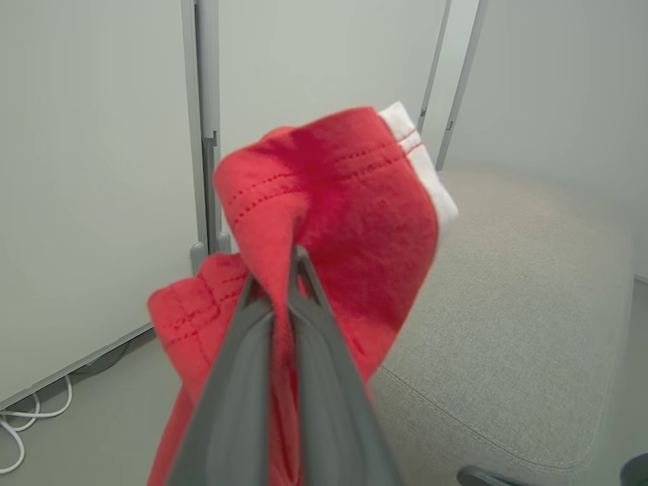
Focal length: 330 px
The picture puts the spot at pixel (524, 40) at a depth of 1175 mm.
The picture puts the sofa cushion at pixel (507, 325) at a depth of 464 mm.
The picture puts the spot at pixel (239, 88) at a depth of 706 mm.
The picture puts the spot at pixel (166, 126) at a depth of 613 mm.
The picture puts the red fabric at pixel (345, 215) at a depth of 106 mm.
